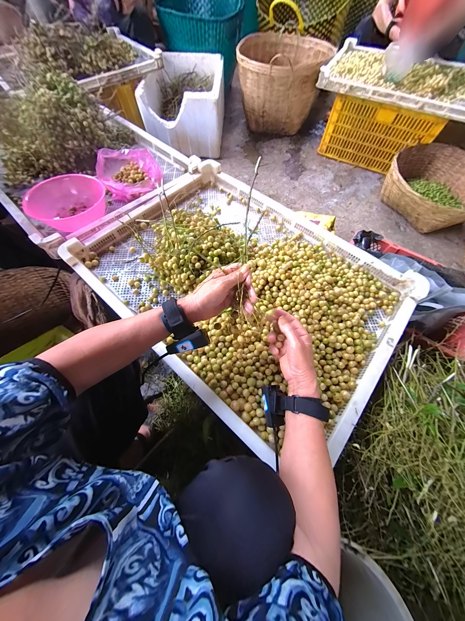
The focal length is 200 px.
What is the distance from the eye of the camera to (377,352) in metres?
0.457

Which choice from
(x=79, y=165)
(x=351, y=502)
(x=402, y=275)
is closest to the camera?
(x=351, y=502)

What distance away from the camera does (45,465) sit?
0.238 m

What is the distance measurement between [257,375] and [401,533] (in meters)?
0.427

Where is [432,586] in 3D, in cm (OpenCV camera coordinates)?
(38.0, 52.5, 37.5)

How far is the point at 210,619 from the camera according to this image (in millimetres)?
138

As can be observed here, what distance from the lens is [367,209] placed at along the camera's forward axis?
112.5cm

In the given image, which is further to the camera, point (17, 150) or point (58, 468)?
point (17, 150)

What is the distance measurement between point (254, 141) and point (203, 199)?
43.35 inches

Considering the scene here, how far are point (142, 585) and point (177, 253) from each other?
510 millimetres

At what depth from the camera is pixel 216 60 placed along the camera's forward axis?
4.114 feet

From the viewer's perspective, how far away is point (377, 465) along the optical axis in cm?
39.5

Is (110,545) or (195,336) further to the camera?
(195,336)

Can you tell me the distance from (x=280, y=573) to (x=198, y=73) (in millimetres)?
2126

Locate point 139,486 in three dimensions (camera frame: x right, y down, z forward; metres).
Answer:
(-0.124, 0.235, 0.263)

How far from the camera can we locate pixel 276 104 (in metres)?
1.249

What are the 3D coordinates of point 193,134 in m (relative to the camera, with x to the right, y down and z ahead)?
(-0.229, -1.044, 1.172)

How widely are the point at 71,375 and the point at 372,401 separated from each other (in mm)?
587

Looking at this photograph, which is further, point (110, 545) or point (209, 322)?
point (209, 322)

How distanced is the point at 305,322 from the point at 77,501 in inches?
18.81

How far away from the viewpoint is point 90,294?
1.945ft

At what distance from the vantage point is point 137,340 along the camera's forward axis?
0.976ft

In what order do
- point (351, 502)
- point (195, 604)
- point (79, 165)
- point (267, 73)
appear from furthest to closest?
1. point (267, 73)
2. point (79, 165)
3. point (351, 502)
4. point (195, 604)
